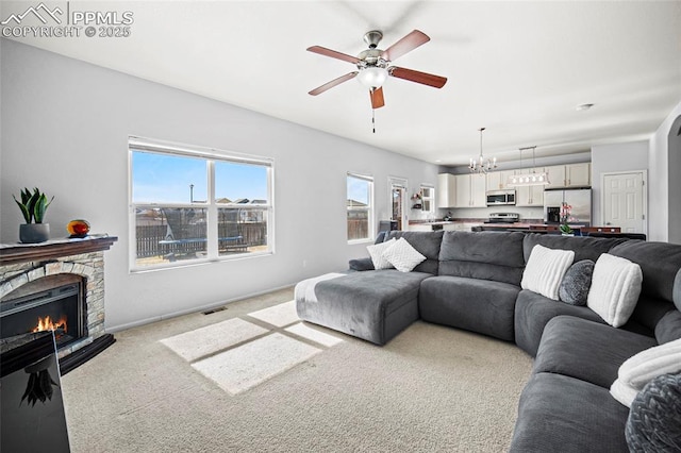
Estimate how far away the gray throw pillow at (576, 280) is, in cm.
229.1
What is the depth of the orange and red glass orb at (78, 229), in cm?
253.5
